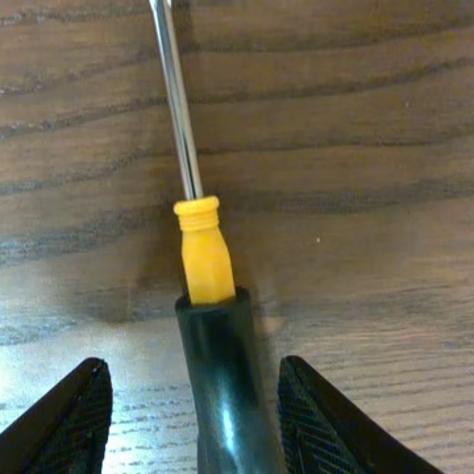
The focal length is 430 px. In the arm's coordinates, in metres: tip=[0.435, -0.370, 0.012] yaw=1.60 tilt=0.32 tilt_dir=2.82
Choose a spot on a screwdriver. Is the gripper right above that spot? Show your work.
Screwdriver: at (224, 314)
Where the gripper would land: (178, 357)
Offset right in the picture ≈ 0.008 m
Offset up in the picture ≈ 0.017 m
Picture right, in the arm's axes = (cos(yaw), sin(yaw)) = (cos(1.60), sin(1.60)) = (-0.029, 1.000)
Picture up, in the arm's axes = (-sin(yaw), cos(yaw)) = (-1.000, -0.029)
Move = offset right × picture right + offset up × picture up = 0.008 × (-0.029, 1.000) + 0.017 × (-1.000, -0.029) = (-0.017, 0.008) m
Target = tip + move = (0.435, -0.370) + (-0.017, 0.008) = (0.418, -0.362) m
Distance to move = √((-0.017)² + 0.008²) = 0.019 m
Lined up (within 0.02 m)? 0.019 < 0.02, so yes
